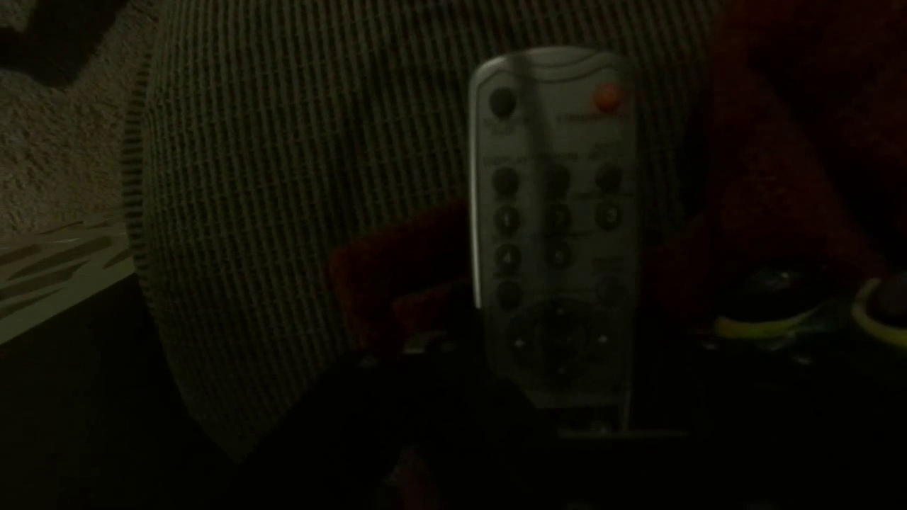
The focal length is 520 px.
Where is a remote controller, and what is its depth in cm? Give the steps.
Position in the image: (553, 108)
Opposite edges: (552, 47), (557, 407)
Apparent span = √((557 − 552)² + (407 − 47)²) = 360 px
Actual span ≈ 10.1 cm
Depth = focal length × actual span / apparent span = 520 × 10.1 / 360 = 14.6 cm
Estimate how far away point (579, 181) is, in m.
0.143
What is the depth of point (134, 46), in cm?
77.3
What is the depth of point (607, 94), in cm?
14.0
